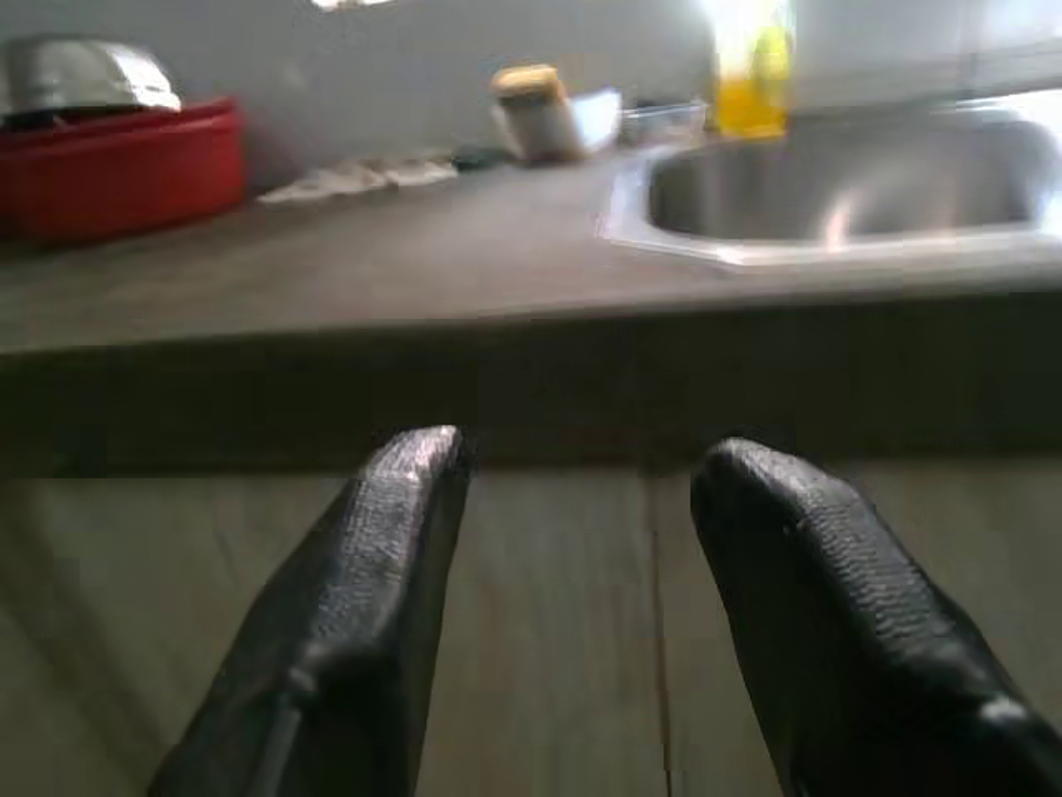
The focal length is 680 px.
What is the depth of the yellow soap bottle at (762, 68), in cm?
68.9
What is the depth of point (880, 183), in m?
0.713
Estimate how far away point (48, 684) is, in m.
0.469
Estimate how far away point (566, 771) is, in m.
0.447
